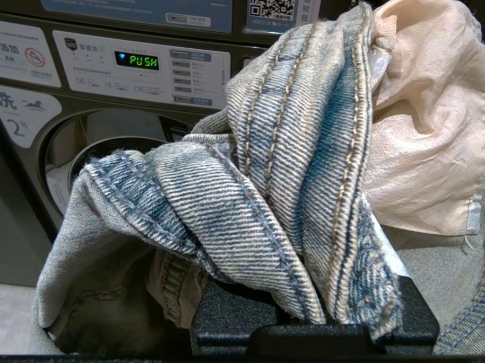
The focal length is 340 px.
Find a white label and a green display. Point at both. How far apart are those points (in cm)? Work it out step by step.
White label: pixel (26, 107), depth ≈ 64.2 cm
Green display: pixel (132, 60), depth ≈ 54.1 cm
Gap across the image ≈ 24.9 cm
Depth gap = 64.2 - 54.1 = 10.1 cm
Total distance = √(gap across the image² + depth gap²) = √(24.9² + 10.1²) = 26.9 cm
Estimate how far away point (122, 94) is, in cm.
58.9
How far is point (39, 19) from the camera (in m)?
0.51
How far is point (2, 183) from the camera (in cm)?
85.7
